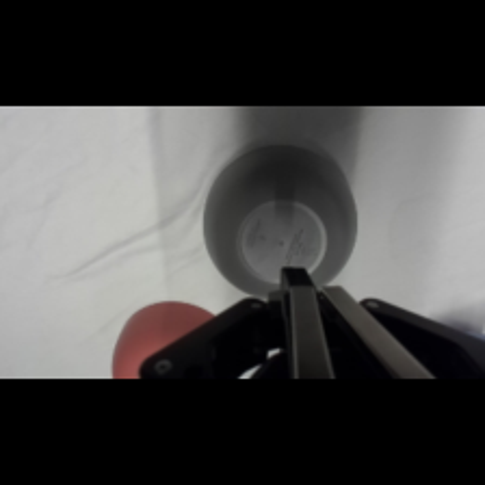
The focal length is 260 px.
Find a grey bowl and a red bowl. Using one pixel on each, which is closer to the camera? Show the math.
Grey bowl: pixel (280, 232), depth: about 24.8 cm
Red bowl: pixel (163, 334), depth: about 32.3 cm
Depths: 24.8 < 32.3
Answer: grey bowl
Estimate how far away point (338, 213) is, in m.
0.253
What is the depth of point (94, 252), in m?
0.336
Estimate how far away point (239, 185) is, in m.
0.249
